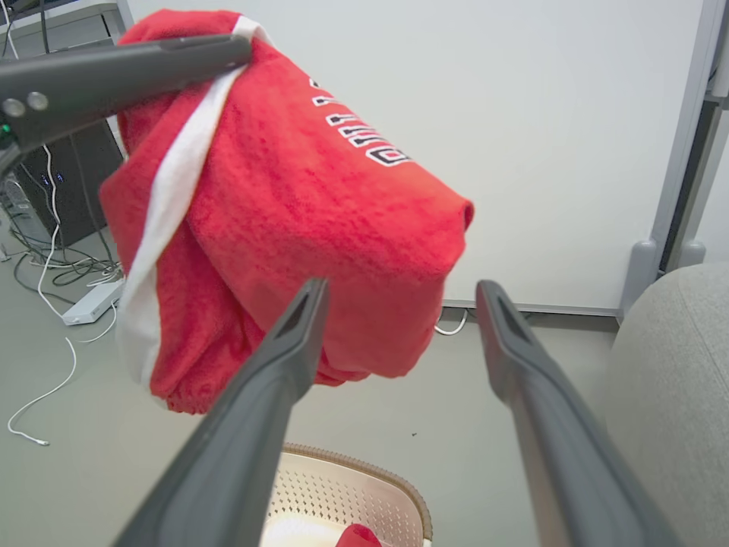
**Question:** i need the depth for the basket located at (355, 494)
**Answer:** 482 mm

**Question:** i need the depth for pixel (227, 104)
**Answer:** 133 mm

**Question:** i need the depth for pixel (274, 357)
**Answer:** 80 mm

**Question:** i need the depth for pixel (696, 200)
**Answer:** 566 mm

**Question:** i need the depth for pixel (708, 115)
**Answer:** 501 mm

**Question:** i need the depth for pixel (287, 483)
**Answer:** 527 mm

